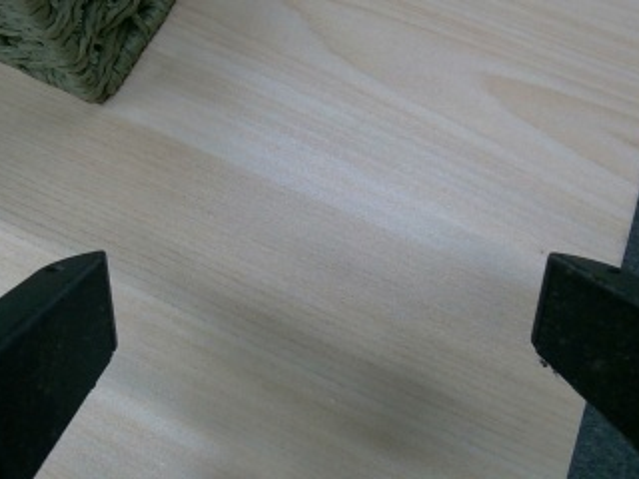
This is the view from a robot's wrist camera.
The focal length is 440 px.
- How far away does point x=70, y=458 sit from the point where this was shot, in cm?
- 11.2cm
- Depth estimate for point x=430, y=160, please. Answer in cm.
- 14.2cm
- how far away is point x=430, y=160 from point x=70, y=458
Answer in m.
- 0.136m
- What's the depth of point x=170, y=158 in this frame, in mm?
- 135mm
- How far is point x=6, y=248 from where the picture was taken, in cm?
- 12.4cm
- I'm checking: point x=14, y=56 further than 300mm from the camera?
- No
